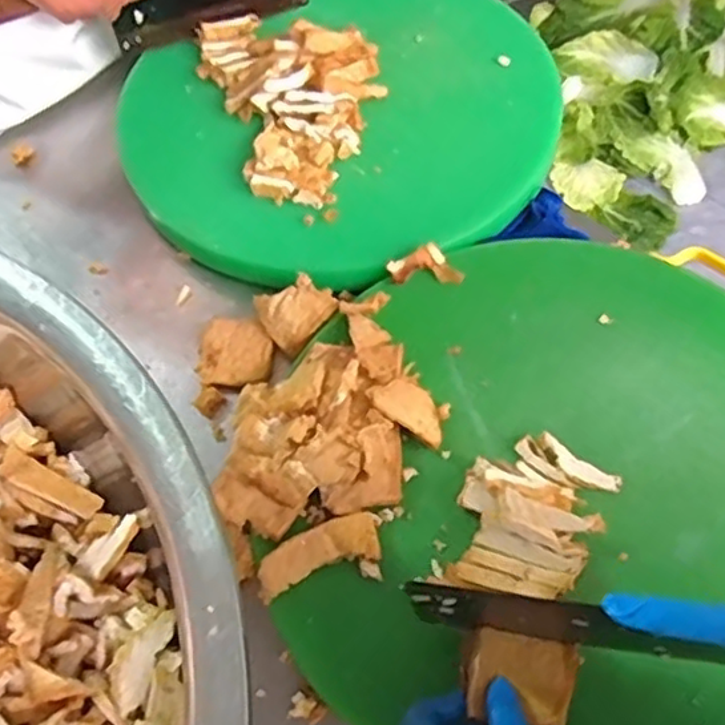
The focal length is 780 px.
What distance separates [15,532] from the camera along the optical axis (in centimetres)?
49.7

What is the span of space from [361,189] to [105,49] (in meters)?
0.305

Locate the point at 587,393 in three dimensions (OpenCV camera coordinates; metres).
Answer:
(0.168, 0.023, 0.572)

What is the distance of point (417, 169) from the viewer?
2.272 ft

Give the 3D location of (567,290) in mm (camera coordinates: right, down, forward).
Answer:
(163, -57, 614)

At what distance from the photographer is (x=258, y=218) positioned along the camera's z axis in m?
0.663

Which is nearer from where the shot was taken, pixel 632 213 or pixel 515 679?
pixel 515 679

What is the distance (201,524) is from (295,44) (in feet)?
1.724

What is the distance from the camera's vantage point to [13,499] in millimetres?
502

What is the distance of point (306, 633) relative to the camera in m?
0.493

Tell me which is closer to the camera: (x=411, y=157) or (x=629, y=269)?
(x=629, y=269)

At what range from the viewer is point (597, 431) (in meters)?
0.555

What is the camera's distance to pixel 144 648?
1.436ft

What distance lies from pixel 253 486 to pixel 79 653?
151mm

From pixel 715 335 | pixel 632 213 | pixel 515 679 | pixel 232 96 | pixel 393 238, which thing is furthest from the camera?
pixel 632 213

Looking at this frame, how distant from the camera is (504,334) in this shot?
60.1cm

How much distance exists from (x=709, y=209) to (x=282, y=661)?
1.643m

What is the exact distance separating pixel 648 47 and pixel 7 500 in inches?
71.55

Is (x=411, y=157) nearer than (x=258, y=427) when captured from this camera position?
No

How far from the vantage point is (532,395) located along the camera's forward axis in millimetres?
573

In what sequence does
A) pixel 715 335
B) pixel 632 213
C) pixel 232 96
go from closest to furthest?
pixel 715 335 < pixel 232 96 < pixel 632 213

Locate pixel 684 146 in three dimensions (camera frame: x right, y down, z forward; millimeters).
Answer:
(748, -498, 1801)

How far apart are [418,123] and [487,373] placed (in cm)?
26.6
